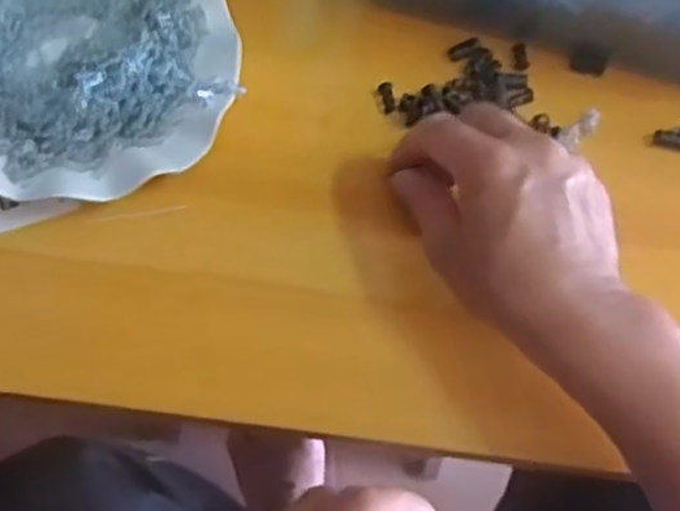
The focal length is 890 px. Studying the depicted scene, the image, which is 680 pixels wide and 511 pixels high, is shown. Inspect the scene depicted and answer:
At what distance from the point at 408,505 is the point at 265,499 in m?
0.54

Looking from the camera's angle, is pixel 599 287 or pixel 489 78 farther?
pixel 489 78

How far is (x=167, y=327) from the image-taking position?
1.446ft

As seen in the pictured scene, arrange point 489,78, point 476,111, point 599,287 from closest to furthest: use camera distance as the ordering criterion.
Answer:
point 599,287
point 476,111
point 489,78

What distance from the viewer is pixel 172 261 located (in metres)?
0.45

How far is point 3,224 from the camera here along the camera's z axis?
44.4cm

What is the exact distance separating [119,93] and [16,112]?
0.06 metres

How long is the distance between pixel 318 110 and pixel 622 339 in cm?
20.3

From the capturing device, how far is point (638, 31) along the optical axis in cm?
52.2

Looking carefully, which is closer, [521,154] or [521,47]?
[521,154]

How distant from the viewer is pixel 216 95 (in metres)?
0.47

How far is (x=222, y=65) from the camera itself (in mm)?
484

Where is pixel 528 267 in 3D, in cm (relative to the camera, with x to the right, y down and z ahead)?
(7.9, 0.5, 40.6)

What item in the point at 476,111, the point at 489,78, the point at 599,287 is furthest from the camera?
the point at 489,78

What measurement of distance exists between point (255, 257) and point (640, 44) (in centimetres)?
25.2

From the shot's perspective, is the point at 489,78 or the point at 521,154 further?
the point at 489,78

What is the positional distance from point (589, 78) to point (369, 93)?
5.22 inches

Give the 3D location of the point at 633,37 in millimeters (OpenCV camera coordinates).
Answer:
(159, -122, 525)

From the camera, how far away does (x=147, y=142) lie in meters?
0.46

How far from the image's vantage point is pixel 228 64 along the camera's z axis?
48.5 centimetres

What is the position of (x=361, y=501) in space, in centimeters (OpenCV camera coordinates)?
(0.6, 8.4, 31.0)

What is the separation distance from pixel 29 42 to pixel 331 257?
0.696ft

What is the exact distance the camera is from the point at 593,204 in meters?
0.43
